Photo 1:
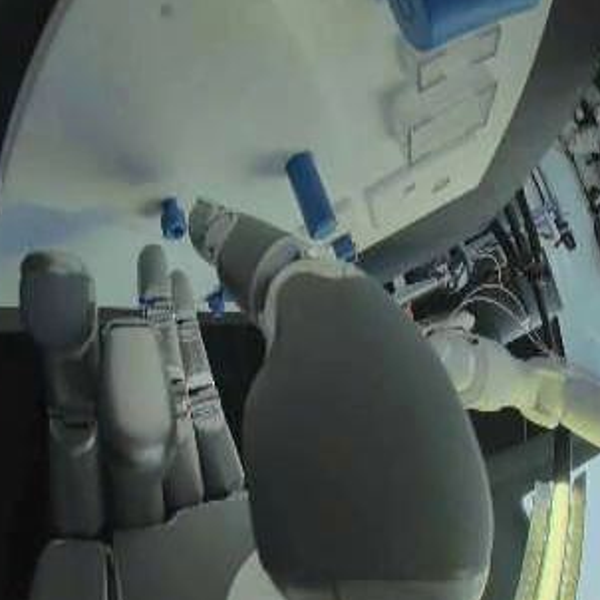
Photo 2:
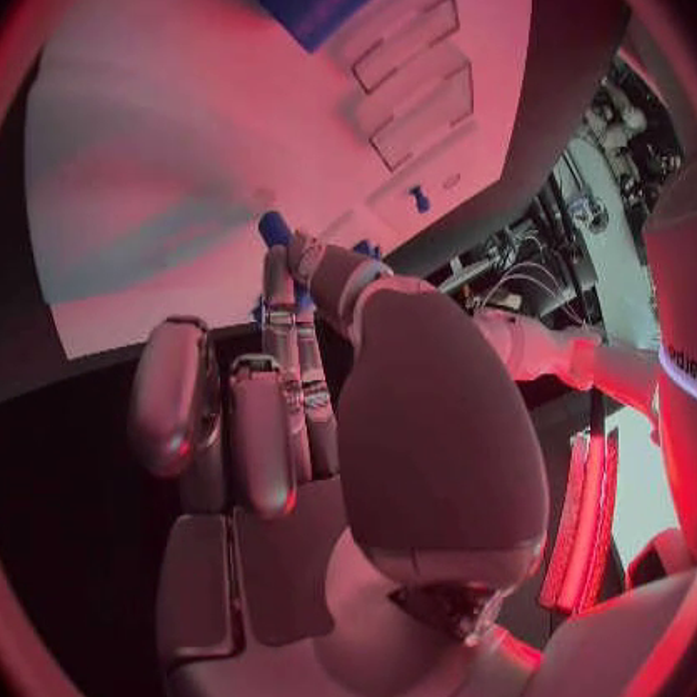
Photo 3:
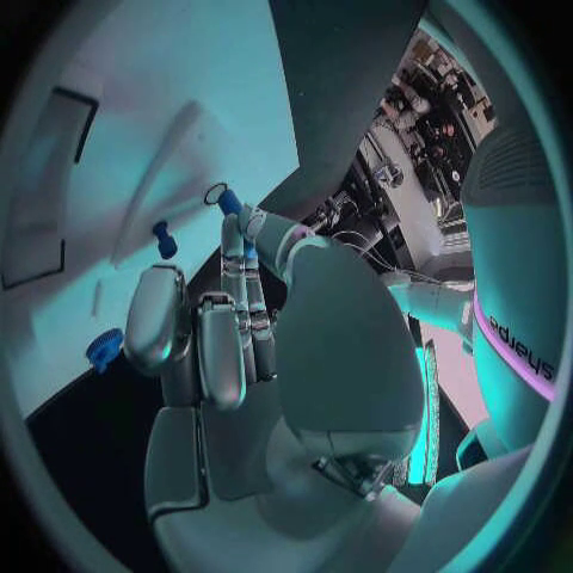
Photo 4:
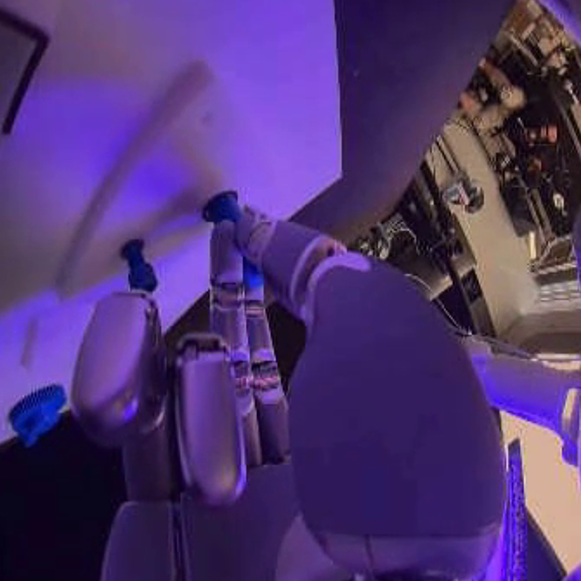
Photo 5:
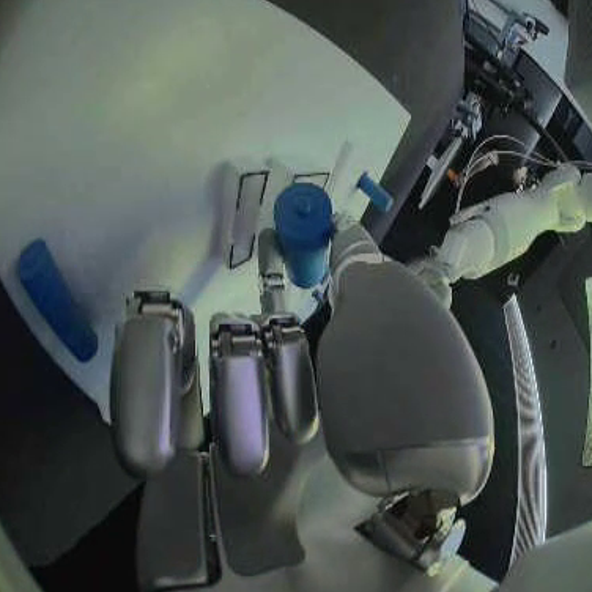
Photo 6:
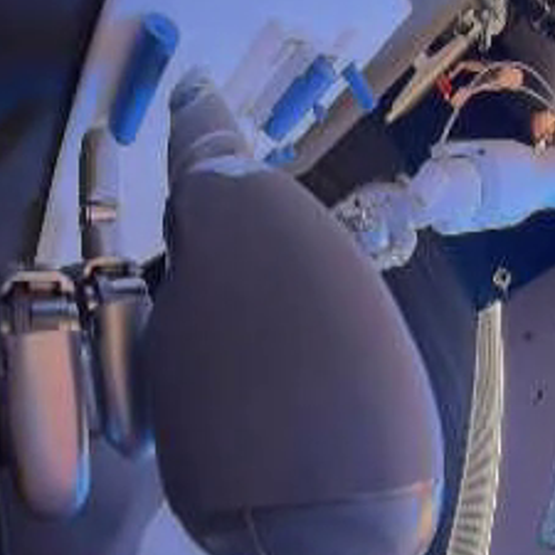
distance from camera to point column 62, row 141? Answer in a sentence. In camera coordinates, point column 62, row 141 has a depth of 12.0 cm.
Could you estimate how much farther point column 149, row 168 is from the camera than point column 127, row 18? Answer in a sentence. Depth-wise, point column 149, row 168 exceeds point column 127, row 18 by 10.8 cm.
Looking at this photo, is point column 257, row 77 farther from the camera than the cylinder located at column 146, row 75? yes
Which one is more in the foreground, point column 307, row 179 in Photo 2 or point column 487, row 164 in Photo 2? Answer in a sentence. When point column 307, row 179 in Photo 2 and point column 487, row 164 in Photo 2 are compared by distance to the camera, the closer is point column 307, row 179 in Photo 2.
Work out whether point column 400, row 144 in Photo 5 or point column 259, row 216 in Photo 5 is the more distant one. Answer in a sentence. Of the pair point column 400, row 144 in Photo 5 and point column 259, row 216 in Photo 5, the one farther out is point column 400, row 144 in Photo 5.
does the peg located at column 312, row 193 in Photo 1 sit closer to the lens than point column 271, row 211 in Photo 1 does yes
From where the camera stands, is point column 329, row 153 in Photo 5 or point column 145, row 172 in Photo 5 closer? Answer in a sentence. Of point column 329, row 153 in Photo 5 and point column 145, row 172 in Photo 5, the shallower in depth is point column 145, row 172 in Photo 5.
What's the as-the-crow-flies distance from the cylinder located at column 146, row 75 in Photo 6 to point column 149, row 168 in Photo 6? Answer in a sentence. The 3D distance between the cylinder located at column 146, row 75 in Photo 6 and point column 149, row 168 in Photo 6 comes to 10.6 cm.
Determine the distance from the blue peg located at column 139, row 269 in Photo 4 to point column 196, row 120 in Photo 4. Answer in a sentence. The distance of the blue peg located at column 139, row 269 in Photo 4 from point column 196, row 120 in Photo 4 is about 5.9 cm.
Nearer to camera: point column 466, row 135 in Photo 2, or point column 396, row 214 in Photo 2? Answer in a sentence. Looking at point column 466, row 135 in Photo 2 and point column 396, row 214 in Photo 2, the camera sits closer to point column 466, row 135 in Photo 2.
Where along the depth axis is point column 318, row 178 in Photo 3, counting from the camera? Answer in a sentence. Point column 318, row 178 in Photo 3 is at a depth of 30.4 cm.
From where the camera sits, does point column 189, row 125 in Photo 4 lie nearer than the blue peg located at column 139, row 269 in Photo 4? yes
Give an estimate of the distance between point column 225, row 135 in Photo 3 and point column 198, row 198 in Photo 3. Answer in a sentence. distance from point column 225, row 135 in Photo 3 to point column 198, row 198 in Photo 3 is roughly 4.5 cm
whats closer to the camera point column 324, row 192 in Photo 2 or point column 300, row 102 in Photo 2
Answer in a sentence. In the comparison between point column 324, row 192 in Photo 2 and point column 300, row 102 in Photo 2, the closer to the camera is point column 300, row 102 in Photo 2.
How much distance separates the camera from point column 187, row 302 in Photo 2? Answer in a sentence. Point column 187, row 302 in Photo 2 has a depth from the camera of 17.8 cm.
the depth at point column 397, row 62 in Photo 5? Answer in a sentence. From the lens, point column 397, row 62 in Photo 5 is about 13.8 cm away.
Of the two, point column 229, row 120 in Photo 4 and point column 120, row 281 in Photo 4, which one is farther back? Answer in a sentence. Ranking point column 229, row 120 in Photo 4 and point column 120, row 281 in Photo 4 by depth, the farther comes out as point column 120, row 281 in Photo 4.
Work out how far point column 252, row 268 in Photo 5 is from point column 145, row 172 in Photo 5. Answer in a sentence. As the crow flies, point column 252, row 268 in Photo 5 to point column 145, row 172 in Photo 5 is 11.5 cm.
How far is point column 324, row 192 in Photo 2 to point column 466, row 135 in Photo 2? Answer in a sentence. Measured point to point, point column 324, row 192 in Photo 2 and point column 466, row 135 in Photo 2 are 13.0 cm apart.
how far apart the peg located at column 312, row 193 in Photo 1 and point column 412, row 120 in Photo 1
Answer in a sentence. Taking depth into account, the peg located at column 312, row 193 in Photo 1 and point column 412, row 120 in Photo 1 are 7.4 cm apart.
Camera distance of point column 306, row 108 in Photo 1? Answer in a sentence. The camera is separated from point column 306, row 108 in Photo 1 by 12.8 cm.
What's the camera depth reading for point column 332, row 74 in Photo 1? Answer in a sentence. The camera is separated from point column 332, row 74 in Photo 1 by 11.5 cm.
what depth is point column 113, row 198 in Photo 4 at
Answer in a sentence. Point column 113, row 198 in Photo 4 is at a depth of 7.3 cm.
